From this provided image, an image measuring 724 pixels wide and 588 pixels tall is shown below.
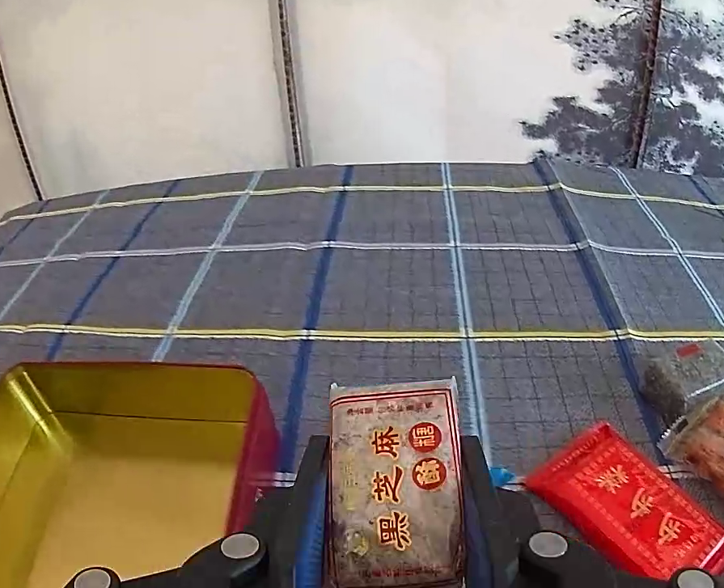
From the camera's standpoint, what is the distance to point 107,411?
281mm

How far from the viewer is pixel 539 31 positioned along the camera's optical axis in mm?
559

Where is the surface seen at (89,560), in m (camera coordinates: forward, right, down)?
(0.206, -0.147, 0.137)

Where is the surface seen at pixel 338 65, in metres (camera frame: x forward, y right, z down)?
(0.622, -0.035, -0.307)

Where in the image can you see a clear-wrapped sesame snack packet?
(397, 491)

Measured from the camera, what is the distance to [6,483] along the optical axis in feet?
0.77

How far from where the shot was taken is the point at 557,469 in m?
0.23

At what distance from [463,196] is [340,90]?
0.28 metres

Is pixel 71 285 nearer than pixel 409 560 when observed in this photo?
No

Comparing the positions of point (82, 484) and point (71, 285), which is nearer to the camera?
point (82, 484)

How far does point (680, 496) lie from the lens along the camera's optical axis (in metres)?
0.20

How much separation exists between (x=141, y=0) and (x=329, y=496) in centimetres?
71.7

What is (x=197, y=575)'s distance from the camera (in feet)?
0.21

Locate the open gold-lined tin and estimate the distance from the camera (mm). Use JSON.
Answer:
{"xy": [76, 503], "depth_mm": 234}

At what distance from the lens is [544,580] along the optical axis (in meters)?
0.06

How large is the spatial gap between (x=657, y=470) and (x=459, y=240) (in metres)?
0.25

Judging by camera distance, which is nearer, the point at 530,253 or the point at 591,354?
the point at 591,354

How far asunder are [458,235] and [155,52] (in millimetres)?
521

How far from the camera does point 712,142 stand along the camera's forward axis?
2.037 ft
